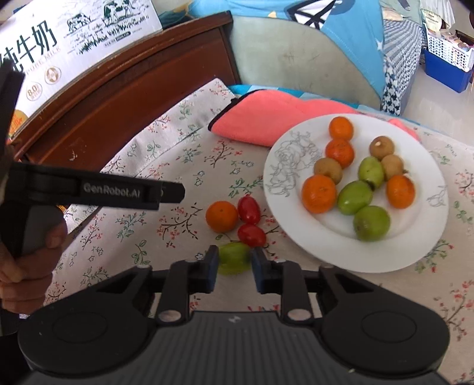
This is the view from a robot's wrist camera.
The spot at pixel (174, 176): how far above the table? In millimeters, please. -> About 0 mm
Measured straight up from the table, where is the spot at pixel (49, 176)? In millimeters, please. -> About 148 mm
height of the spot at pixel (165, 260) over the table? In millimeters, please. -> About 0 mm
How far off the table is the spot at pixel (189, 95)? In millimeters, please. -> About 36 mm
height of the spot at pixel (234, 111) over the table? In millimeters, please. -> About 32 mm
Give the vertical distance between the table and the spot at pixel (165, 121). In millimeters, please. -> About 30 mm
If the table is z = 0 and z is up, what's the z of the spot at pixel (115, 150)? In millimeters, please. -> About 34 mm
